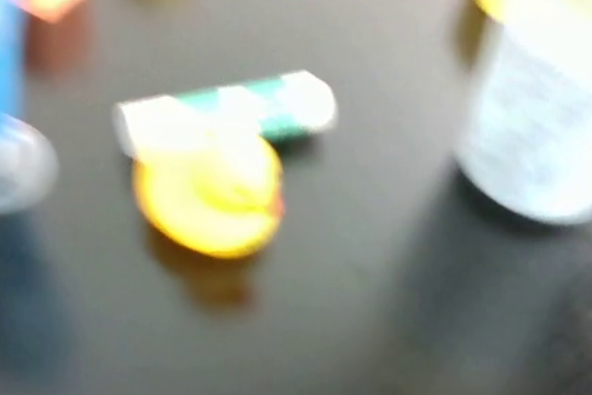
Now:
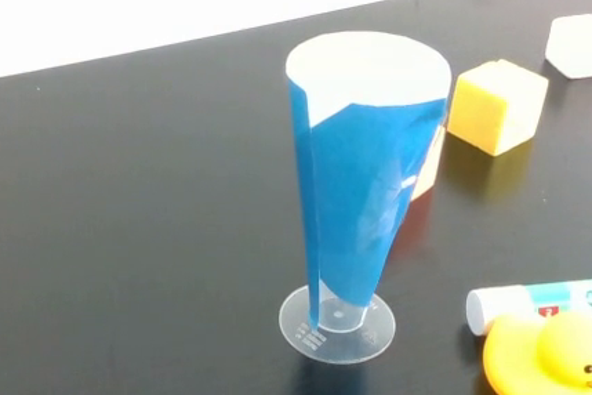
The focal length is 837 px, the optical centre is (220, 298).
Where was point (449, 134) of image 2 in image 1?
out of view
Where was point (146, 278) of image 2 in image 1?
out of view
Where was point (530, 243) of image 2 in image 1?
[201, 51]
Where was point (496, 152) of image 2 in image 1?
out of view
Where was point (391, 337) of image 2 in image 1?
[47, 172]
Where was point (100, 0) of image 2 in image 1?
out of view
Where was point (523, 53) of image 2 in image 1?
out of view
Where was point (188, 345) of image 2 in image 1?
out of view
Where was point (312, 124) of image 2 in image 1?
out of view
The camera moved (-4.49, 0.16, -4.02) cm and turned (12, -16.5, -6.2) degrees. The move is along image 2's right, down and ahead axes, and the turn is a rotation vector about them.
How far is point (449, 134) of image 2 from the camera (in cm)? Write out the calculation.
Same point in image 1: out of view, so can't triangulate
Depth ≈ 51.5 cm
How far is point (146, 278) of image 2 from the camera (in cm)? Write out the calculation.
Same point in image 1: out of view, so can't triangulate
Depth ≈ 41.2 cm
